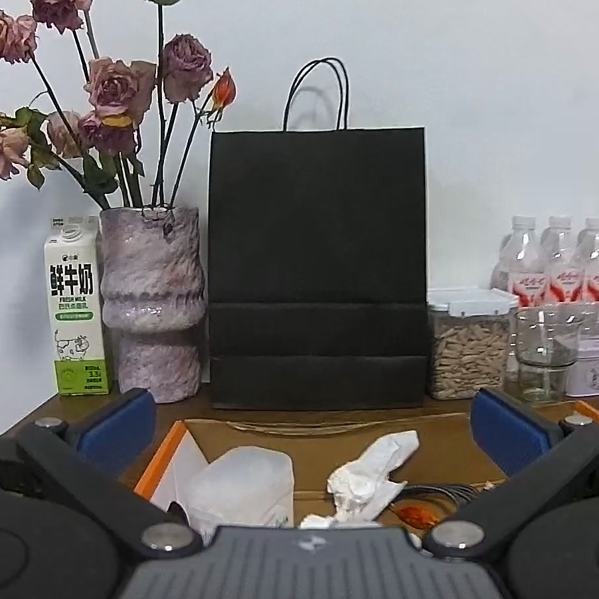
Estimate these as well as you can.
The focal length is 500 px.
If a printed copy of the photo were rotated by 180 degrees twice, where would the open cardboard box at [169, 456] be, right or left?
left
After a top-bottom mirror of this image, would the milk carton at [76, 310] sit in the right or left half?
left
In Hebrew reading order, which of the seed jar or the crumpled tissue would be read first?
the seed jar
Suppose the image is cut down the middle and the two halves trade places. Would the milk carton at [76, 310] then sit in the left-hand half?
no
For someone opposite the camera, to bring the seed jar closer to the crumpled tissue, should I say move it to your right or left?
right
